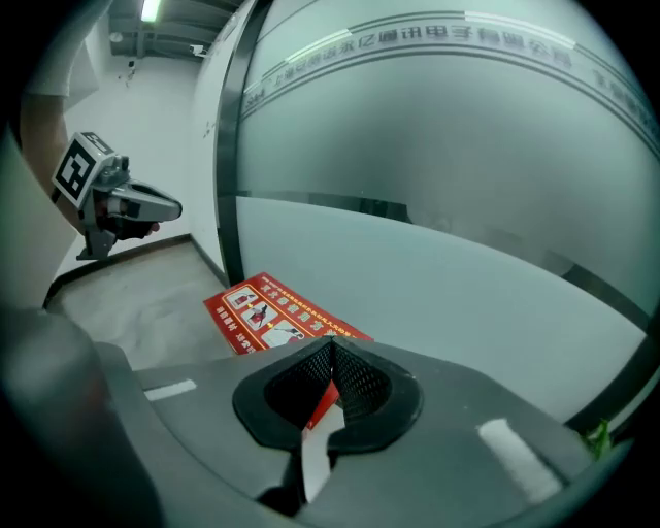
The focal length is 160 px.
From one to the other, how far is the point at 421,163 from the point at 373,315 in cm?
42.7

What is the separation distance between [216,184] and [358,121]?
0.825m

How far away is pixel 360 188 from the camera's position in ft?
1.246

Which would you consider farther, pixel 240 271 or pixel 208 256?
pixel 208 256

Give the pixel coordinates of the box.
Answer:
(273, 315)

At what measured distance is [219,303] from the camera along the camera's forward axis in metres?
0.317

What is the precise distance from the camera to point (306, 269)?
0.590 meters

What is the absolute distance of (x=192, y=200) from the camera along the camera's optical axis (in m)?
1.531

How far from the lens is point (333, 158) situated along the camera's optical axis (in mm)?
396

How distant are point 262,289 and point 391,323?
0.378 metres

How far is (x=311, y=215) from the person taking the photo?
1.653 feet

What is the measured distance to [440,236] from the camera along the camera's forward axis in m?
0.298

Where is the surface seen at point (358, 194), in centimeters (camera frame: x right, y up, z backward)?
(7.0, 17.7, -38.9)

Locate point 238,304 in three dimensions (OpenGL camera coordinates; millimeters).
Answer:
(-216, -101, -324)

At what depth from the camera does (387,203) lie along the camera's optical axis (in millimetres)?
352

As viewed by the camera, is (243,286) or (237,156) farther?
(237,156)

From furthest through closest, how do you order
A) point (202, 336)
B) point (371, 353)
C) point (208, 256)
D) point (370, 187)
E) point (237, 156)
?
point (208, 256), point (202, 336), point (237, 156), point (370, 187), point (371, 353)

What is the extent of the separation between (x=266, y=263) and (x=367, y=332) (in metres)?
0.581
